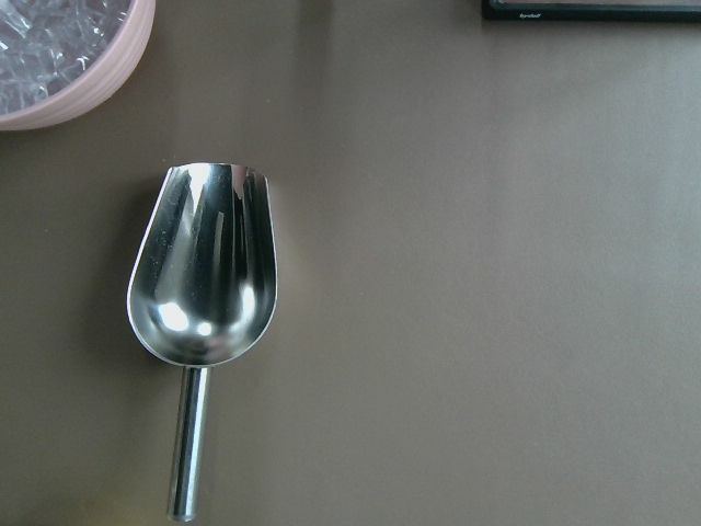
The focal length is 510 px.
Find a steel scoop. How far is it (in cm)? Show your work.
Position in the image: (203, 274)
Endpoints: (129, 317), (241, 354)
Apparent size = sqrt((241 - 129)^2 + (354 - 317)^2) = 118 px
Real size ≈ 7.8 cm
Depth = focal length * real size / apparent size = 510 * 7.8 / 118 = 33.7 cm
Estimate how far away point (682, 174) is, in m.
0.397
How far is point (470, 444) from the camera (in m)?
0.382
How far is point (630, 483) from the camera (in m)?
0.386
